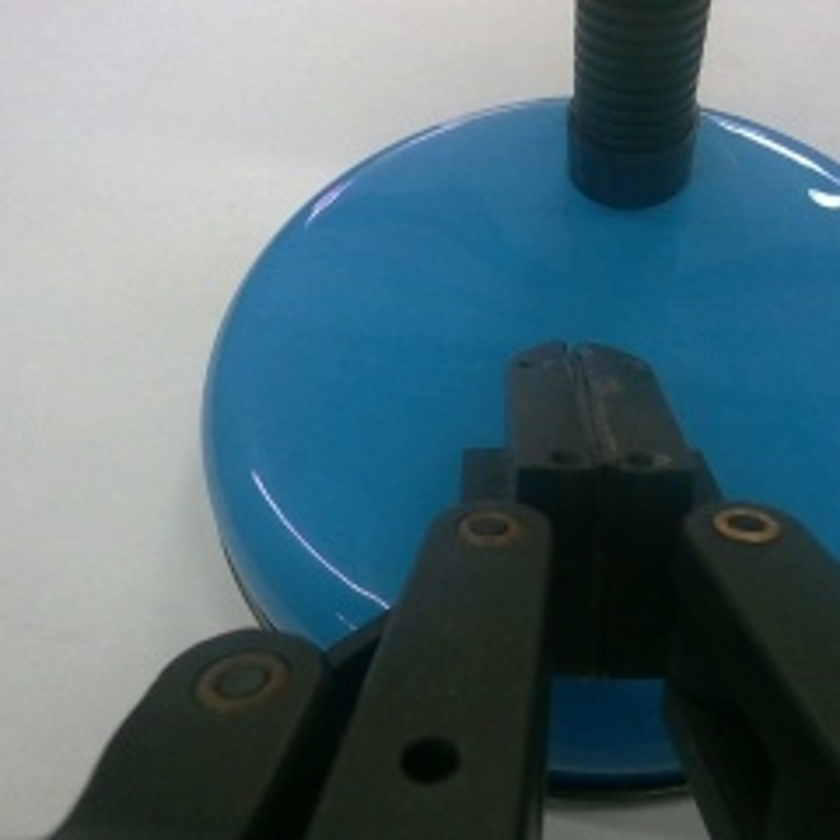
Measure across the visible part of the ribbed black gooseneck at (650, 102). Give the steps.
True size ≈ 2.2 cm
Edge pixels: (575, 99), (694, 104)
Size in the image = √((694 - 575)² + (104 - 99)²) = 119 px
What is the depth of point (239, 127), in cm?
20.9
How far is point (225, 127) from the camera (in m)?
0.209
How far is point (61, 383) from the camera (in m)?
0.163
